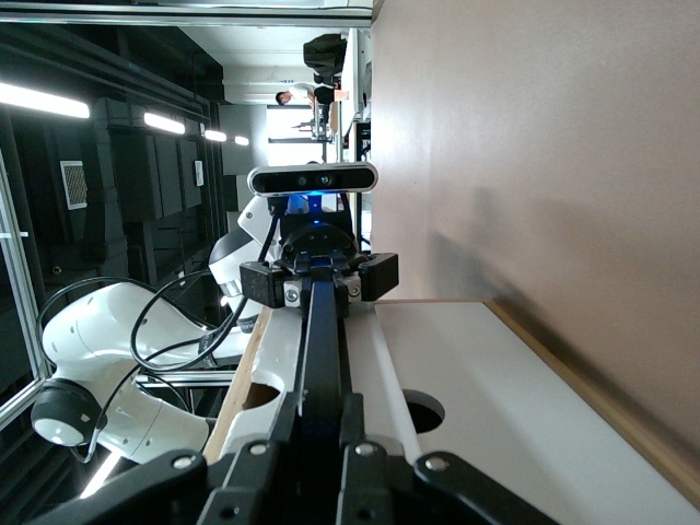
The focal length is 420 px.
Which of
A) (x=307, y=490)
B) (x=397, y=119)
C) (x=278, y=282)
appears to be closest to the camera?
(x=307, y=490)

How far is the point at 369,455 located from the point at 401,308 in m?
0.265

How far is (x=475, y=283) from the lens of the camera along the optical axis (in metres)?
0.441

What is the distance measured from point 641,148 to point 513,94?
0.160 m

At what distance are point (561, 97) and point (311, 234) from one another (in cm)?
20.1

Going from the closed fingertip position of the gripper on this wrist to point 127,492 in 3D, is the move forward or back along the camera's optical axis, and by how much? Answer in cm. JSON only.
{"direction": "back", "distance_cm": 6.5}

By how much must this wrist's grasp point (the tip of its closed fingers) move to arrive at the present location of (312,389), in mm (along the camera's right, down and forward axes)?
(-4, -16, -15)

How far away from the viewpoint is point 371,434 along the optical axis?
0.537ft

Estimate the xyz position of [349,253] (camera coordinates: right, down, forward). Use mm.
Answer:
(-3, -9, 343)

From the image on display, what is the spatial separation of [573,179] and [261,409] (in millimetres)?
226

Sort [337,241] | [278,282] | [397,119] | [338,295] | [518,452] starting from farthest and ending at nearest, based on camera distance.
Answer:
1. [397,119]
2. [337,241]
3. [278,282]
4. [338,295]
5. [518,452]

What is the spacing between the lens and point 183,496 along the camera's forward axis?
10.3 centimetres

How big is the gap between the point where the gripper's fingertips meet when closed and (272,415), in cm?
2.7

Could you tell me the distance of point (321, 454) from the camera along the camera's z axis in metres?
0.134

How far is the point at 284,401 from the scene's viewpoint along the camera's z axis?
150 millimetres

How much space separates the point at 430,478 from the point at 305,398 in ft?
0.176

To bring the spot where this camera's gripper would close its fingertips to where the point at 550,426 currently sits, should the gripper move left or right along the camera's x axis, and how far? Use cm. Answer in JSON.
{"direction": "right", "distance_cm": 11.3}

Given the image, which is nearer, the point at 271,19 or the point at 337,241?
the point at 337,241

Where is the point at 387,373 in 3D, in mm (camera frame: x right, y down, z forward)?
(17, 55, 213)

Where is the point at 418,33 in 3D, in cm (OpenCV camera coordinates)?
(10.4, -36.9, 67.1)

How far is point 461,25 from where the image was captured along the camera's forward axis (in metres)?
0.465

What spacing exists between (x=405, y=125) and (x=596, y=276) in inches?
23.34

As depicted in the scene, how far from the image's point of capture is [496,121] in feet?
1.237

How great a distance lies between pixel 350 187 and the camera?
1.138 feet

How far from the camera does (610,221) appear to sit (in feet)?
0.749

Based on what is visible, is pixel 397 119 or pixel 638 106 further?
pixel 397 119

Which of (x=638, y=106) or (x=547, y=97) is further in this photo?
(x=547, y=97)
